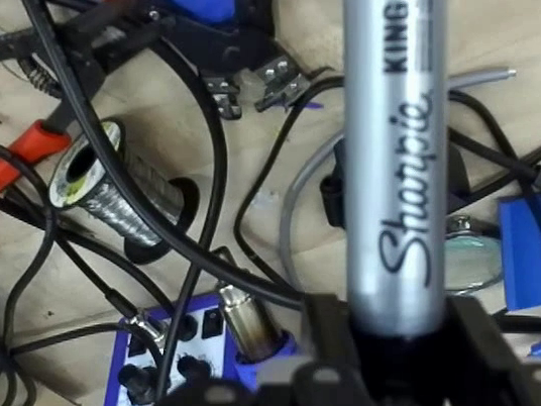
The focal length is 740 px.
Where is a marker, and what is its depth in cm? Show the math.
Location: (398, 136)
Opposite edges: (345, 123), (446, 123)
Size in the image = 446 - 345 = 101 px
Physical size ~ 1.9 cm
Distance from the camera = focal length * physical size / size in the image = 740 * 1.9 / 101 = 13.9 cm
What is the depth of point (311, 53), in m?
0.334
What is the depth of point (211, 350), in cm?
47.1
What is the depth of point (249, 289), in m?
0.312
